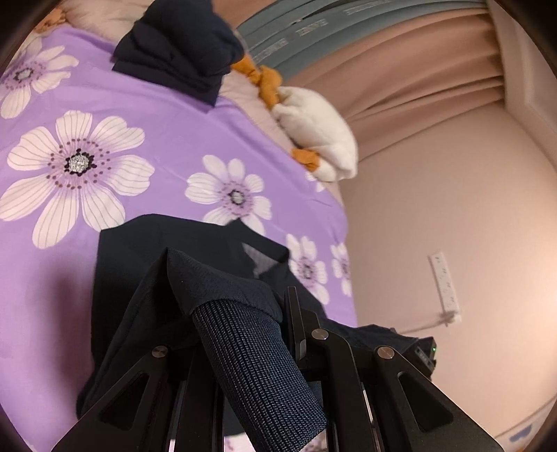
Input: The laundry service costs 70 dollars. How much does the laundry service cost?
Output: 70 dollars
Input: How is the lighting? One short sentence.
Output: The scene is lit fairly evenly, with darkened corners.
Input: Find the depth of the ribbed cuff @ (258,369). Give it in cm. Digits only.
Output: 5.2
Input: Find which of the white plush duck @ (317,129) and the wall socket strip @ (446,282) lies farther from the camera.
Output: wall socket strip
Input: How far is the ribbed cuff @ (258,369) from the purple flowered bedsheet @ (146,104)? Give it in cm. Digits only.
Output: 48.8
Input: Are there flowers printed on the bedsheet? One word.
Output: Yes
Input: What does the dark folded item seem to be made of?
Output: Soft fabric
